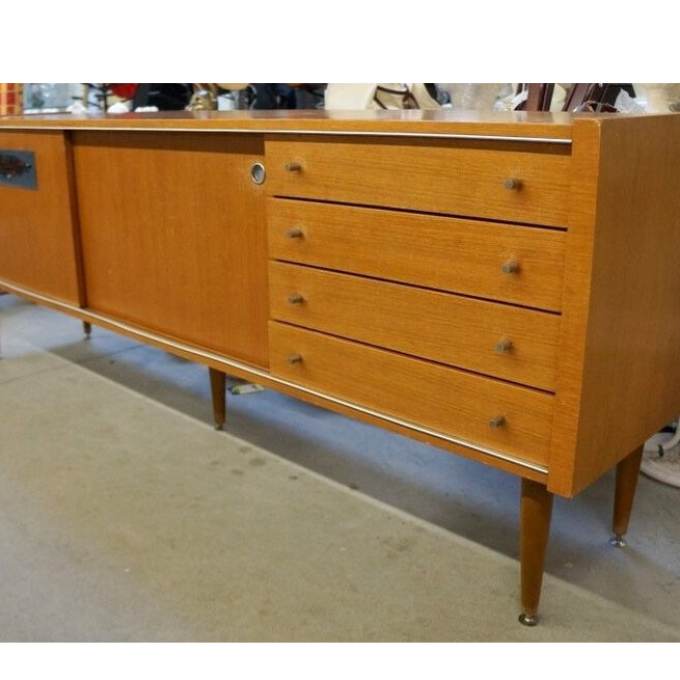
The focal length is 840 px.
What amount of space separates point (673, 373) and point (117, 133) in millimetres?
1365

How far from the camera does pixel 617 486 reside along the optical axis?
5.69 ft

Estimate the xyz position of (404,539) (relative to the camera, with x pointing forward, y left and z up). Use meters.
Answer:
(1.79, -0.14, -0.43)

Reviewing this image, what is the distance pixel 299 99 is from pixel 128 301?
4.97 feet

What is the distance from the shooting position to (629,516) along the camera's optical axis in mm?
1772

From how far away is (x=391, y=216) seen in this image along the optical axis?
146 centimetres

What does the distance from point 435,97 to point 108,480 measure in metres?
1.40

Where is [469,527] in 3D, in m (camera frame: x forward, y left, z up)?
(1.84, -0.28, -0.41)

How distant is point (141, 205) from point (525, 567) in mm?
1224

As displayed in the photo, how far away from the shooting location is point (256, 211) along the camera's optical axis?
5.71 feet

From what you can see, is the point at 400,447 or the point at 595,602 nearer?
the point at 595,602

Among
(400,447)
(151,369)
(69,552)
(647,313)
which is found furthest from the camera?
(151,369)

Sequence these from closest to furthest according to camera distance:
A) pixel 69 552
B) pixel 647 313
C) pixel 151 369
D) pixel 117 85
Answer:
pixel 647 313 < pixel 69 552 < pixel 151 369 < pixel 117 85

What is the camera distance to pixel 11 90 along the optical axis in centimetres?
338

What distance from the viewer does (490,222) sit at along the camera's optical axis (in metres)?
1.33

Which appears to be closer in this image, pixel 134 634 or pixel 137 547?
pixel 134 634

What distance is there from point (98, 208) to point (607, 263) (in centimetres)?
140

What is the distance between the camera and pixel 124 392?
2628 mm

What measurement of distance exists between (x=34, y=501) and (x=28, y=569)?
0.29 metres

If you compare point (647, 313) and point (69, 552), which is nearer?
point (647, 313)

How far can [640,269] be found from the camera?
137 cm

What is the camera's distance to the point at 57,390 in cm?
266

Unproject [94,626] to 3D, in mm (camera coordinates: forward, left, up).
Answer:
(1508, 444, -520)
